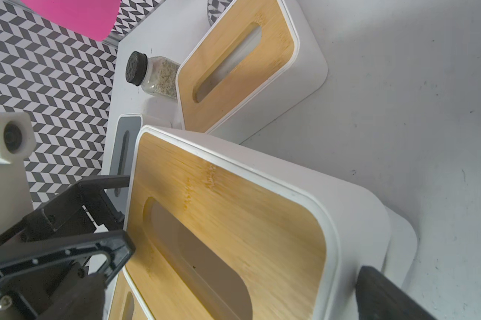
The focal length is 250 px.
[request] How far does the camera sit from the small jar? A rough figure will do.
[reply] Roughly 340 mm from the viewpoint.
[request] how far left or right do the fingers have to go to be in line with the small jar
A rough figure will do.
[reply] 88 mm left or so.
[request] How far above or below the gripper's pointing line does the small jar sit in the in-hand camera? A rough figure will do.
[reply] Moving 16 mm up aligns it.
